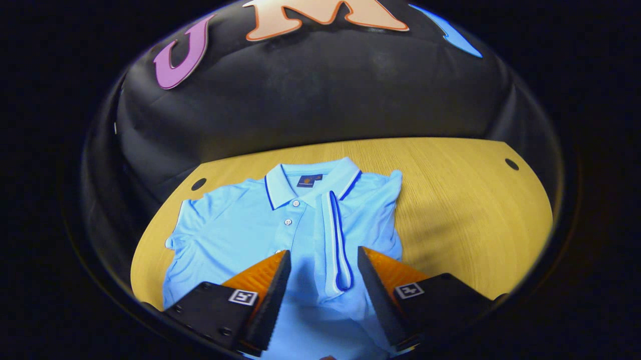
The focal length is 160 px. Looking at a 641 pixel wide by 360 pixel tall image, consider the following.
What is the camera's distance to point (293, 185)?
26.9cm

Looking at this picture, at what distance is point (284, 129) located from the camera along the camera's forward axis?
343 mm

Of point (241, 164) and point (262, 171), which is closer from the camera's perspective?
point (262, 171)

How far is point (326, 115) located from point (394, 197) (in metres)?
0.24

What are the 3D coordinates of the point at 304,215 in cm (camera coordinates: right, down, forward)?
(-2.1, 4.6, 20.0)

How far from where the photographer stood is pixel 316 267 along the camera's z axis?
5.47 inches

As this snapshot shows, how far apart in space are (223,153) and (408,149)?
0.48 metres

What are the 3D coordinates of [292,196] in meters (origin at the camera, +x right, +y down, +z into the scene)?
(-0.042, 0.021, 0.236)

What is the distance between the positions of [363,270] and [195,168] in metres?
0.56

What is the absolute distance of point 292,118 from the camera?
32.1cm

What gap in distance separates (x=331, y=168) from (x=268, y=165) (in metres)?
0.15

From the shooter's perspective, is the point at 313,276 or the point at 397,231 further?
the point at 397,231

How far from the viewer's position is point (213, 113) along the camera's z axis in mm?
301

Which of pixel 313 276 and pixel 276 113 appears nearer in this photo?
pixel 313 276

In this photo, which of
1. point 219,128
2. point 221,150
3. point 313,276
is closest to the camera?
point 313,276

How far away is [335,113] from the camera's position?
0.31m

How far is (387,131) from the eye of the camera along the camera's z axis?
0.33 meters

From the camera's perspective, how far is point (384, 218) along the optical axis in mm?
164

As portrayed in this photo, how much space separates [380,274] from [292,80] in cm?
36.3

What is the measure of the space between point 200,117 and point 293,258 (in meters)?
0.44

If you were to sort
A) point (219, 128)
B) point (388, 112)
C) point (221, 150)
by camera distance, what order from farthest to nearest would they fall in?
1. point (221, 150)
2. point (219, 128)
3. point (388, 112)

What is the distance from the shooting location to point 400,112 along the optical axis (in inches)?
11.40

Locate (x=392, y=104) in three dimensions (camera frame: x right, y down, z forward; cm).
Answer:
(15.4, -19.4, 27.8)
